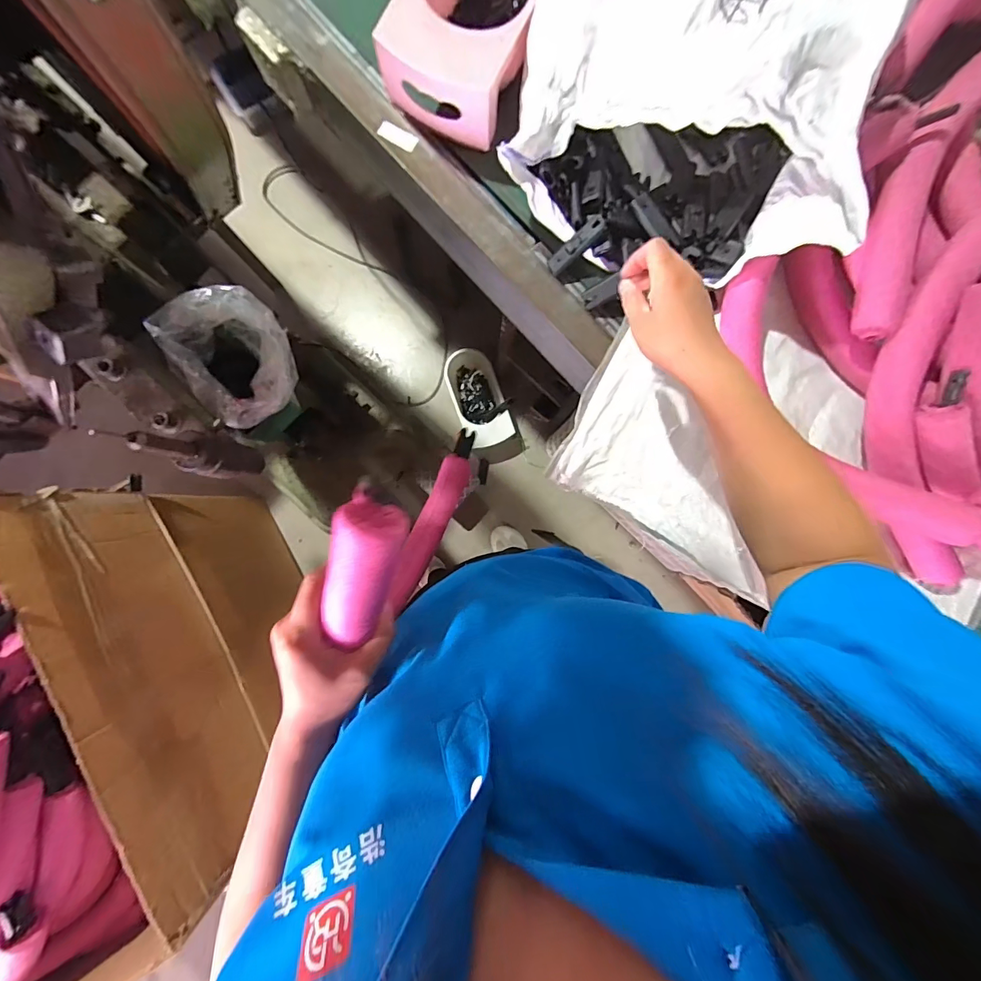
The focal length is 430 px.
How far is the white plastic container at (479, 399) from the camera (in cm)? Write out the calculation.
Edge pixels: (458, 350), (504, 461)
Physical size ≈ 38.6 cm
Apparent size = sqrt((504 - 458)^2 + (461 - 350)^2) = 120 px
Depth = focal length * physical size / apparent size = 430 * 38.6 / 120 = 138.3 cm
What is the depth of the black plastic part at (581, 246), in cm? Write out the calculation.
Edge pixels: (552, 274), (606, 221)
Physical size ≈ 9.6 cm
Apparent size = sqrt((606 - 552)^2 + (274 - 221)^2) = 76 px
Depth = focal length * physical size / apparent size = 430 * 9.6 / 76 = 54.3 cm
